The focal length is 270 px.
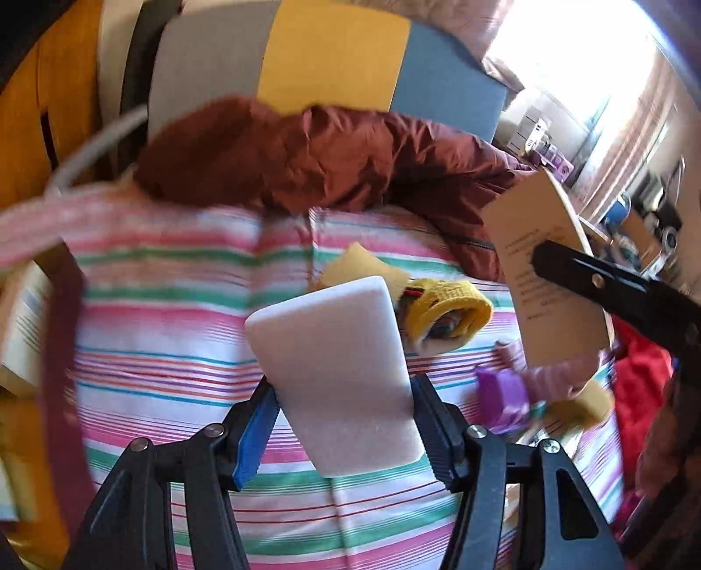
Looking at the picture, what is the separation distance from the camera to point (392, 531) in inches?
4.87

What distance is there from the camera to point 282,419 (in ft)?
0.505

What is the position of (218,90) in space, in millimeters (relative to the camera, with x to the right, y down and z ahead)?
(-357, -609, 515)

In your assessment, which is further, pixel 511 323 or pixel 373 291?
pixel 511 323

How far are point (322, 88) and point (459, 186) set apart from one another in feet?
1.851

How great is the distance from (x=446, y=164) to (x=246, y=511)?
361 mm

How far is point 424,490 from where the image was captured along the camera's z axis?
0.144 m

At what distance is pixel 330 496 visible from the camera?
132 mm

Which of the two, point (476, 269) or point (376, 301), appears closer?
point (376, 301)

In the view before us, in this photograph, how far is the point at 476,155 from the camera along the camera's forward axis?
266mm

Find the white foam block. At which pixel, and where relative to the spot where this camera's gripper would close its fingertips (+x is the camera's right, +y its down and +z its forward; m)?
[333, 372], offset (-0.004, -0.010, -0.032)

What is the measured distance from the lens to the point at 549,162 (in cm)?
79.1

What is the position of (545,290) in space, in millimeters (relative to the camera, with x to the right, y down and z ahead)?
(98, -7, 104)

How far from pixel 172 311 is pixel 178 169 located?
13.9 cm

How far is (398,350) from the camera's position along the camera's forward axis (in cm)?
9.9

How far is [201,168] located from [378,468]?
0.259 metres

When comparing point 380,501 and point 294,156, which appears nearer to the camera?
point 380,501

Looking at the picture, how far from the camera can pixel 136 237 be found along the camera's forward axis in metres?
0.201
